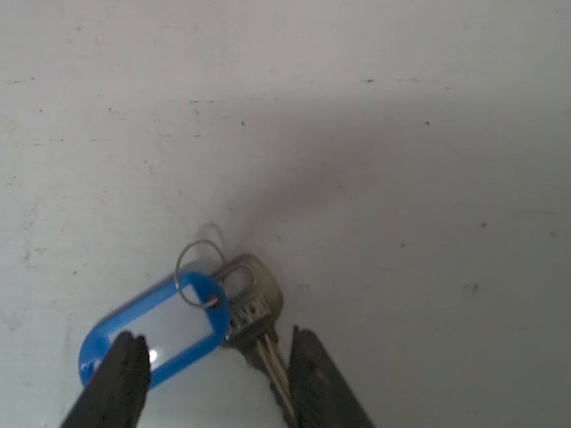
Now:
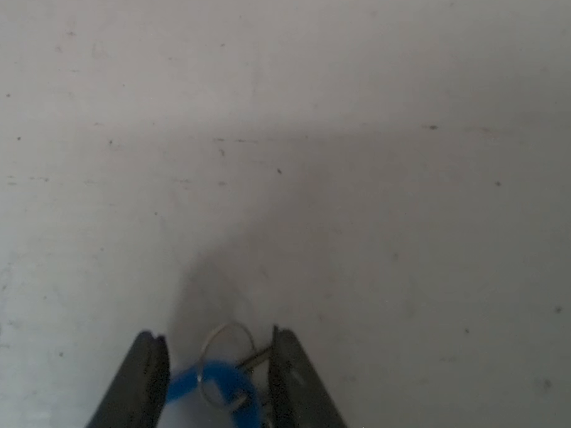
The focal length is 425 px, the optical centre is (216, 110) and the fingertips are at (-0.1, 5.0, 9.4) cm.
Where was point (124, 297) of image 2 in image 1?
[121, 227]
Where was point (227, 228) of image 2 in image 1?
[201, 171]
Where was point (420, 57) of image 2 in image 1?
[358, 25]
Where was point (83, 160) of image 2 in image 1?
[89, 124]
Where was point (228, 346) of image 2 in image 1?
[202, 261]
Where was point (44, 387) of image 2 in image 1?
[62, 298]
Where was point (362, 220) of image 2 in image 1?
[312, 159]
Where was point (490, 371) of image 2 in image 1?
[425, 277]
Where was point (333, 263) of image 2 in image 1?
[288, 194]
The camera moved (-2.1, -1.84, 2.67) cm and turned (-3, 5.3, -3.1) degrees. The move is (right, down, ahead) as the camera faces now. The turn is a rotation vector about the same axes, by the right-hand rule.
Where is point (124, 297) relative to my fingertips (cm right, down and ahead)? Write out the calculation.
Match in image 1: (121, 227)
Lens distortion: small
Corrected for the turn = (121, 227) rotated by (3, -5.3, 3.1) degrees = (75, 200)
Parallax in y = 200 - 297 = -97 px
Pixels from centre = 200 - 110 = 90 px
Depth = (focal length * move down - pixels from centre * move ahead) / parallax = (425 * (-1.84) - 90 * 2.67) / (-97) = (-782 - 240.3) / (-97) = -1022.3 / (-97) = 10.5 cm
Right of the camera ~ -2.3 cm
Down from the camera ~ 4.3 cm
Offset = (right, down, depth) - fingertips = (-2.3, 4.3, 10.5) - (-0.1, 5.0, 9.4) = (-2.2, -0.7, 1.1) cm
If I closed now, would that point be between the fingertips? maybe
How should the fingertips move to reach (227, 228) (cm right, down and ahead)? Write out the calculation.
Match in image 1: (201, 171)
Lens distortion: small
Corrected for the turn = (201, 171) rotated by (3, -5.3, 3.1) degrees = (159, 147)
Parallax in y = 147 - 228 = -81 px
Pixels from centre = 147 - 110 = 37 px
Depth = (focal length * move down - pixels from centre * move ahead) / parallax = (425 * (-1.84) - 37 * 2.67) / (-81) = (-782 - 98.79) / (-81) = -880.79 / (-81) = 10.9 cm
Right of the camera = (x - centre x) * depth / focal length = (227 - 216) * 10.9 / 425 = 0.3 cm
Down from the camera = (y - centre y) * depth / focal length = (228 - 110) * 10.9 / 425 = 3.0 cm
Offset = (right, down, depth) - fingertips = (0.3, 3.0, 10.9) - (-0.1, 5.0, 9.4) = (0.4, -2.0, 1.5) cm
If I closed now, would that point be between the fingertips? no
